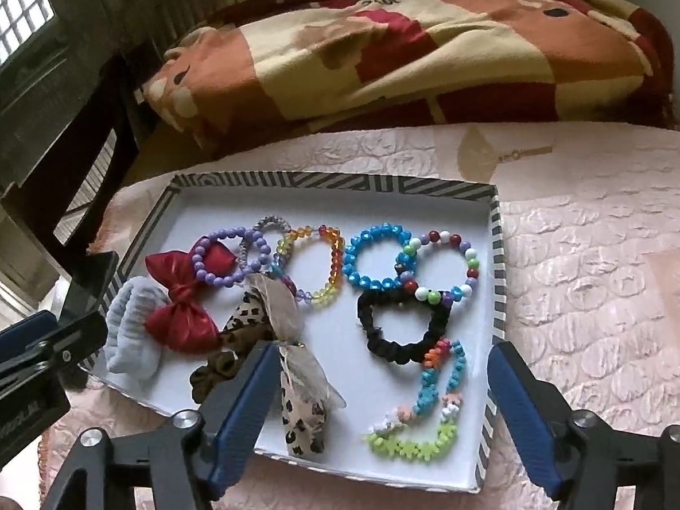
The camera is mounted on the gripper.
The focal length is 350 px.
Q: Does the black scrunchie at pixel 396,352 measure over 150 mm across?
A: No
Q: To bring the striped tray at pixel 195,204 to the black scrunchie at pixel 396,352, should the robot move it toward the left or the right side of the image?
A: Right
Q: The striped tray at pixel 195,204 is the goal; which way does the black scrunchie at pixel 396,352 move relative to the camera: farther or closer?
A: Farther
Q: is the striped tray at pixel 195,204 down or up from the black scrunchie at pixel 396,352 in the frame
A: Up
Q: Which side of the brown scrunchie at pixel 249,324 is the black scrunchie at pixel 396,352 on in the image, left or right?
A: Right
Q: Picture-wise, is the brown scrunchie at pixel 249,324 up or down from the striped tray at pixel 195,204?
A: Down
